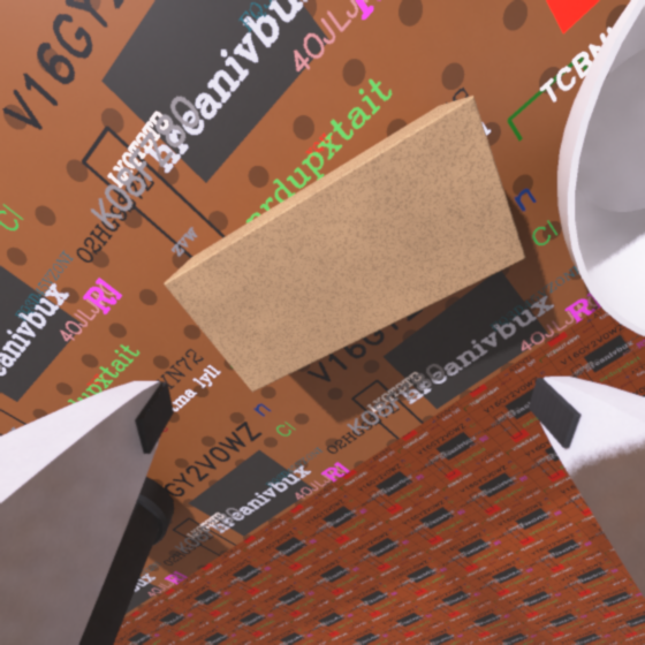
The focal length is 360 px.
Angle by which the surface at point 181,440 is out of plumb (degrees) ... 90 deg
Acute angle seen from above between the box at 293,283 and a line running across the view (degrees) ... 30 deg
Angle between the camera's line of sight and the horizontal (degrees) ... 63 deg
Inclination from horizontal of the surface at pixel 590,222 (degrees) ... 55 deg
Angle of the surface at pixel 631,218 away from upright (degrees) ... 37 deg
